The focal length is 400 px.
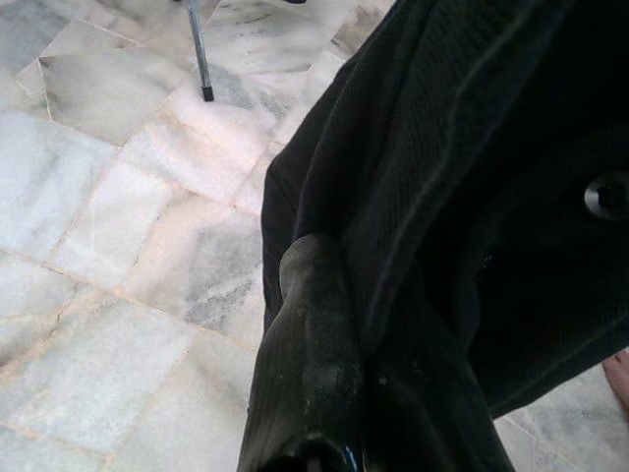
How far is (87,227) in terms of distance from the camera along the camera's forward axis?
2.352ft

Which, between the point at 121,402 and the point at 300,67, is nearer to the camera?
the point at 121,402

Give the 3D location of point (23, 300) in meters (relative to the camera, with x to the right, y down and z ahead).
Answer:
(-0.483, 0.101, 0.643)

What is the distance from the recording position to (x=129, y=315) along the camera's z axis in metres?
0.66

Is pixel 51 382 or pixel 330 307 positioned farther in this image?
pixel 51 382

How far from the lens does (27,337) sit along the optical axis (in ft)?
2.03

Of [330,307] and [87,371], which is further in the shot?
[87,371]

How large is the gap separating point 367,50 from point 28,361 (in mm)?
721

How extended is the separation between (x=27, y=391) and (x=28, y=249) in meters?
0.24

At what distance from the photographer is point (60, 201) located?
2.403 feet

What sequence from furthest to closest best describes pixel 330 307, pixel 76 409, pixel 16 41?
pixel 16 41 → pixel 76 409 → pixel 330 307

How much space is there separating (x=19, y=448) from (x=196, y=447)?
0.781 ft

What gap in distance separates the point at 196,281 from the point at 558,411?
2.246 feet

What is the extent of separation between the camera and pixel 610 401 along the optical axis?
0.74 meters

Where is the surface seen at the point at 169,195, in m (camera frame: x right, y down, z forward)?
(-0.293, -0.083, 0.771)

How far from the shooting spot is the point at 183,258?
718 mm

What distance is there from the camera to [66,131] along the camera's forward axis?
0.80 meters

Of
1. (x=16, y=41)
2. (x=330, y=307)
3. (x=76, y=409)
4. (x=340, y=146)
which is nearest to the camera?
(x=330, y=307)

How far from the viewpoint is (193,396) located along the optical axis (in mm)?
619

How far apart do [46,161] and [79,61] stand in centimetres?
28.0

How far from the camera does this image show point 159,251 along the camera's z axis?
71.7 centimetres

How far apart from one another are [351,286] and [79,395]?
26.74 inches

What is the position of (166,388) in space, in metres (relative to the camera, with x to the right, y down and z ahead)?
(-0.239, 0.234, 0.617)
